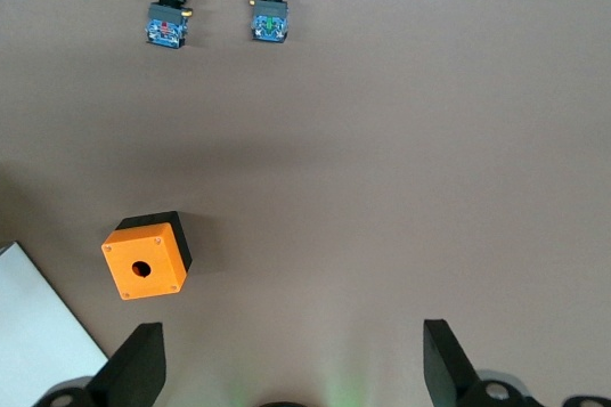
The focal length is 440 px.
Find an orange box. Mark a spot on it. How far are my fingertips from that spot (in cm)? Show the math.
Where the fingertips would meet: pixel (293, 328), depth ≈ 16.4 cm
Orange box: pixel (146, 254), depth ≈ 50.0 cm
Ahead = object depth - fingertip depth = 50.0 - 16.4 = 33.6 cm
Right of the fingertips ≈ -19.0 cm
Down from the fingertips ≈ 3.9 cm
Straight-line distance = √(ahead² + right² + down²) = √(33.6² + (-19.0)² + 3.9²) = 38.8 cm
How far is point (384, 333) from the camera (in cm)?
63.2
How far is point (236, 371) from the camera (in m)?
0.65
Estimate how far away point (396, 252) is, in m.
0.58
